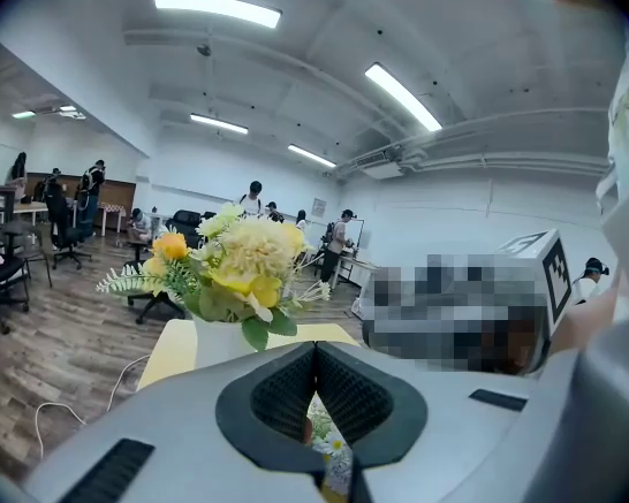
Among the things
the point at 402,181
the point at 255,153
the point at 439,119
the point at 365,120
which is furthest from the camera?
the point at 255,153

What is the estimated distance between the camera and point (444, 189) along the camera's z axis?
313.1cm

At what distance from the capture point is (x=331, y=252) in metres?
3.693

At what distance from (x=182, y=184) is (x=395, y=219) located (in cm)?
610.4

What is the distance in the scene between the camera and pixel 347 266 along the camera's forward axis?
512.9cm

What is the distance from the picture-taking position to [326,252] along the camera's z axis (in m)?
3.730

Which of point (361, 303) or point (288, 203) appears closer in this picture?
point (361, 303)

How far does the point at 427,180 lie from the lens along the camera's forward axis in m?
3.508

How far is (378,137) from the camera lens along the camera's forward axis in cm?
370.4

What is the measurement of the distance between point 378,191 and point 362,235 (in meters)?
1.392

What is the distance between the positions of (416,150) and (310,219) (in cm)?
399.1

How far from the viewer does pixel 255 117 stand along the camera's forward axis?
146.35 inches

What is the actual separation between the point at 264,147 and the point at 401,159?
12.935ft

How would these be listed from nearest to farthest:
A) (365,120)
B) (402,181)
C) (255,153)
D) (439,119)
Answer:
(439,119) → (365,120) → (402,181) → (255,153)

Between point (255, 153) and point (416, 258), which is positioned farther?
point (255, 153)

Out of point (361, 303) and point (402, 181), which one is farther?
point (402, 181)

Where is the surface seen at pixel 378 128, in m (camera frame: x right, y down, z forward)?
(1.343, -2.614, 3.135)

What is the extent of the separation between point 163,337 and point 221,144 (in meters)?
5.965

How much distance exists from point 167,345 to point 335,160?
605.4cm

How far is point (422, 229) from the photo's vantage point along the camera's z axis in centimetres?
348.7

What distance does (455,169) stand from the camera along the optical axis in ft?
9.553

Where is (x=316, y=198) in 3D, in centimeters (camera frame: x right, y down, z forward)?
(6.2, -191.7, 614.3)

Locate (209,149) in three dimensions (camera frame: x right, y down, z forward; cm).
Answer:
(-318.1, -313.5, 439.2)
